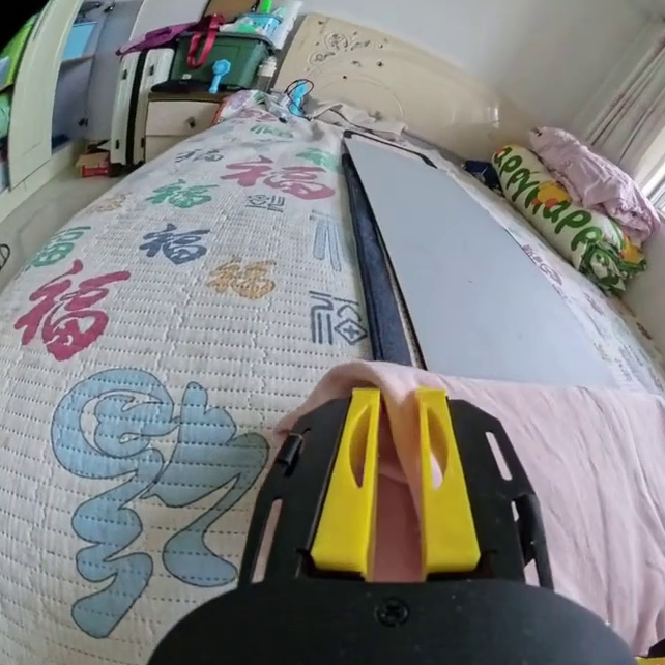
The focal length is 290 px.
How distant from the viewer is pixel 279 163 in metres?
0.730

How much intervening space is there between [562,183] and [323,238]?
1797mm

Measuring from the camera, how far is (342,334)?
33.5cm

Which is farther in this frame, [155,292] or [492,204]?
[492,204]

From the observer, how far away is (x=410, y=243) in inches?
20.68

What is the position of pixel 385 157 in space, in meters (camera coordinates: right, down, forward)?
(0.181, -0.722, 1.089)

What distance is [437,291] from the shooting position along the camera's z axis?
434 mm

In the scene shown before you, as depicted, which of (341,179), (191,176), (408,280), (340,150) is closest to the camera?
(408,280)

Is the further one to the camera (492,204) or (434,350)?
(492,204)

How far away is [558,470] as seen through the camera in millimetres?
212

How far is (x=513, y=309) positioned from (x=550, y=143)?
6.186 feet

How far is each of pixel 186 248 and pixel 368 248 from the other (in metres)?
0.275

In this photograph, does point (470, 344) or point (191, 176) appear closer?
point (470, 344)

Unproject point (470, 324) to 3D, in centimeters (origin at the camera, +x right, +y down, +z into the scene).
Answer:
(20.3, -1.6, 40.0)

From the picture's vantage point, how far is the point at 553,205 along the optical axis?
1302 millimetres

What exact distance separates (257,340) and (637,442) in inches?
22.37

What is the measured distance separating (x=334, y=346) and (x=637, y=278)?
7.291ft

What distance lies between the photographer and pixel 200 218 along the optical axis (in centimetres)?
44.5

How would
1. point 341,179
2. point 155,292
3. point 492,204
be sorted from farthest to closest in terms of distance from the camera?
point 492,204 → point 341,179 → point 155,292

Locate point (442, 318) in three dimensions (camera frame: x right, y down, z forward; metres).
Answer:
(0.153, -0.022, 0.389)

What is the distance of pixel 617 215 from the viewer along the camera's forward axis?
1063mm

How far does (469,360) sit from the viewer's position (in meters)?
0.341

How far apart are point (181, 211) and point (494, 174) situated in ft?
7.181
